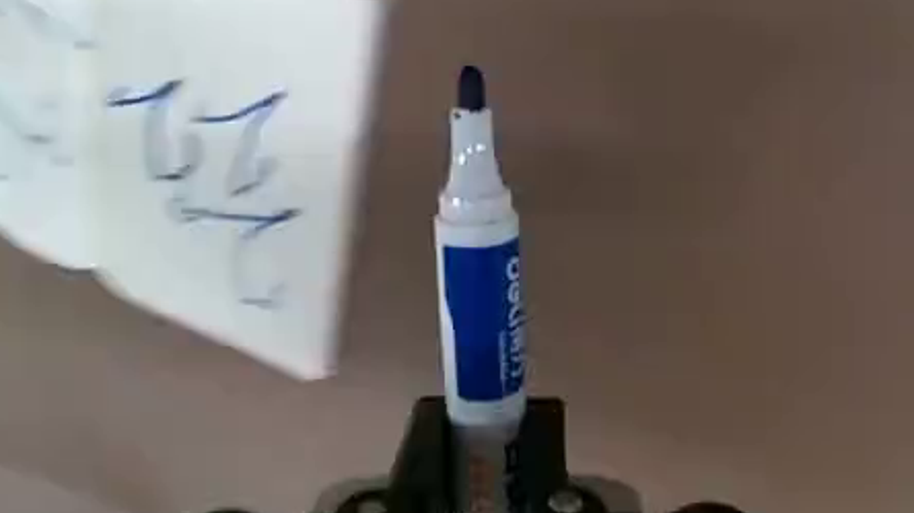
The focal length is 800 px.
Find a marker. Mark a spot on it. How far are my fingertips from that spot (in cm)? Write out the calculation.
Where the fingertips would meet: pixel (494, 431), depth ≈ 15.6 cm
Marker: pixel (482, 318), depth ≈ 13.7 cm
Forward = object depth − fingertip depth = 13.7 − 15.6 = -1.9 cm
Right of the fingertips ≈ -0.1 cm
Down from the fingertips ≈ -2.6 cm
Total distance = √(forward² + right² + down²) = √((-1.9)² + (-0.1)² + (-2.6)²) = 3.2 cm
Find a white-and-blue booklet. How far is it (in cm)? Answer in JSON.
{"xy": [134, 87], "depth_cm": 36.9}
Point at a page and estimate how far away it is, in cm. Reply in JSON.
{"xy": [239, 54], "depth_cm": 34.3}
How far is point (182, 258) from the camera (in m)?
0.40
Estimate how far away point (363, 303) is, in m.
0.38
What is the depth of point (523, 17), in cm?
29.4
